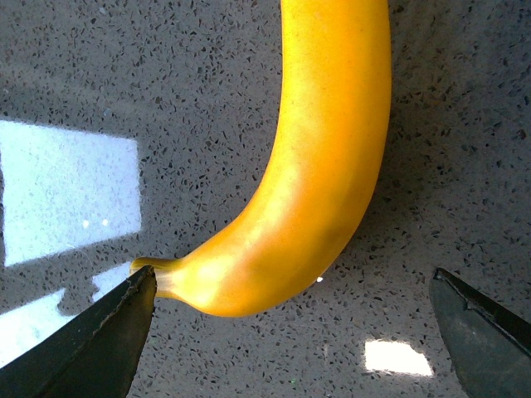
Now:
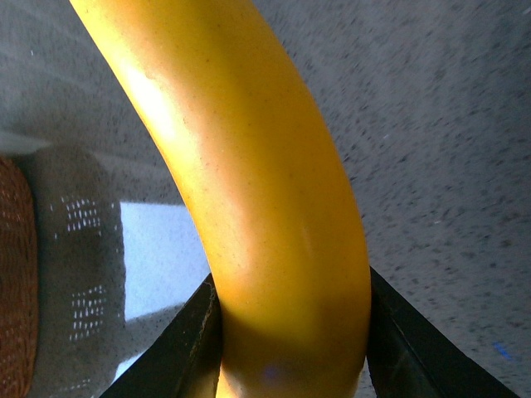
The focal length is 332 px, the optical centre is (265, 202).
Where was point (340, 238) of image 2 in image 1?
moved
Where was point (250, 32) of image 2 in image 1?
moved
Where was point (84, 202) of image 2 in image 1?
out of view
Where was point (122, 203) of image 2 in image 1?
out of view
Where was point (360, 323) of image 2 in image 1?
on the gripper
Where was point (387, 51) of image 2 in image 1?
out of view
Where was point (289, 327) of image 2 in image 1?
moved
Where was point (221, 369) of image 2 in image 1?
moved
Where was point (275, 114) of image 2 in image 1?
moved
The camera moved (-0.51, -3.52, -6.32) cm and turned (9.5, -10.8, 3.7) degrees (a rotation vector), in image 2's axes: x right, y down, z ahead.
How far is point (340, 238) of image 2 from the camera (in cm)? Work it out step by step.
In image 1: it moved, so can't triangulate
Depth ≈ 7.3 cm
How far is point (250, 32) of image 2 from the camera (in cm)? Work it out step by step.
In image 1: it moved, so can't triangulate
Depth ≈ 7.1 cm
